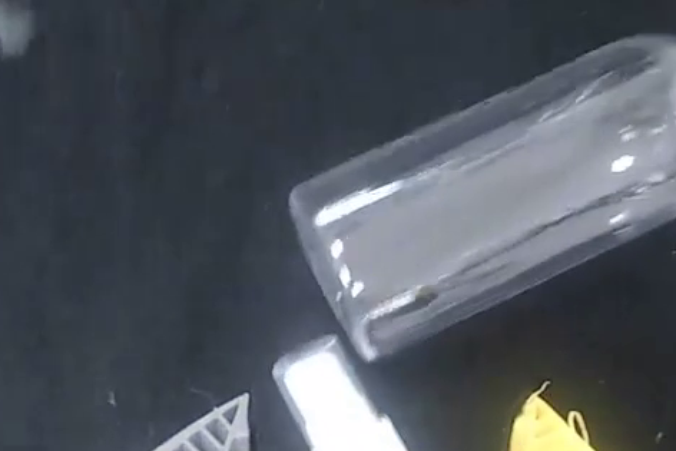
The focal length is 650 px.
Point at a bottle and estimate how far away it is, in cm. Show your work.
Location: (459, 215)
Edge pixels: (514, 90), (591, 255)
Span in pixels = √((591 - 514)² + (255 - 90)²) = 182 px
Actual span ≈ 4.0 cm
Distance = focal length × actual span / span in pixels = 650 × 4.0 / 182 = 14.3 cm
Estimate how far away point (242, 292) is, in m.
0.163
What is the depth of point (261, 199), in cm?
16.0
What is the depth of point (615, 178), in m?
0.134
